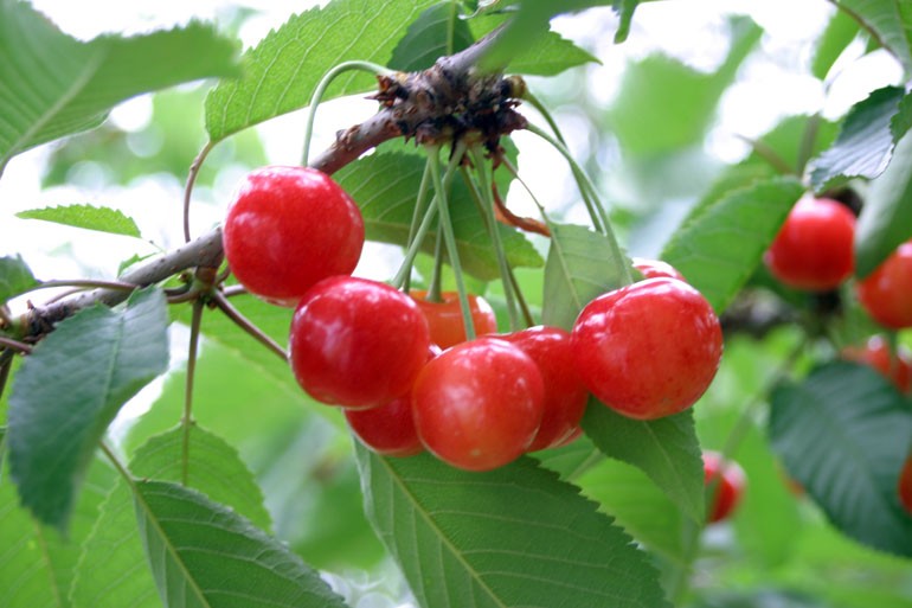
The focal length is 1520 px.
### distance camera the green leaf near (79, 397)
21.0cm

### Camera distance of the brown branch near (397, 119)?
25.8cm

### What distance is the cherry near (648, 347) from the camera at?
23.0cm

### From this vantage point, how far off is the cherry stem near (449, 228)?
25.7cm

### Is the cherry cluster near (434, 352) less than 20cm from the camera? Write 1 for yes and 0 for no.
0

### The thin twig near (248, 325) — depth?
27.7cm

